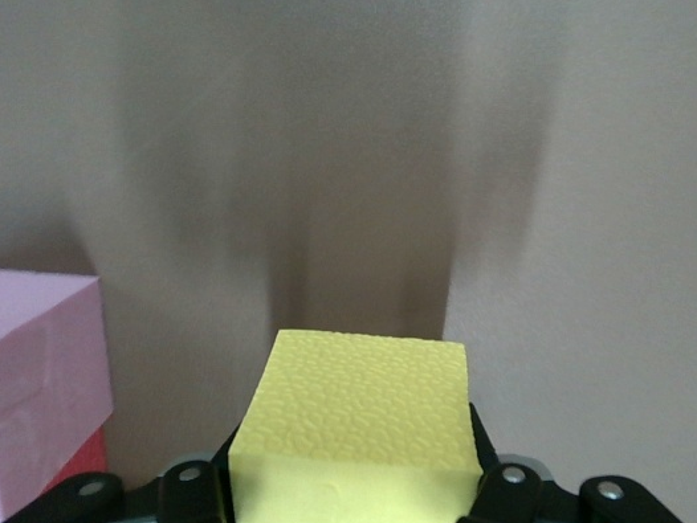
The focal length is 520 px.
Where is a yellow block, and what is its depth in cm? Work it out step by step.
Pixel: (355, 468)
Edges: (231, 447), (473, 447)
Size in pixels = 473 − 231 = 242 px
Actual size ≈ 5.8 cm
Distance = focal length × actual size / size in pixels = 520 × 5.8 / 242 = 12.5 cm
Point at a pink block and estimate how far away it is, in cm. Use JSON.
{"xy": [40, 397], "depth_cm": 16.6}
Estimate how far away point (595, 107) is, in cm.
17.5
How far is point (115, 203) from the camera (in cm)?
18.7
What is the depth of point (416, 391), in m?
0.141
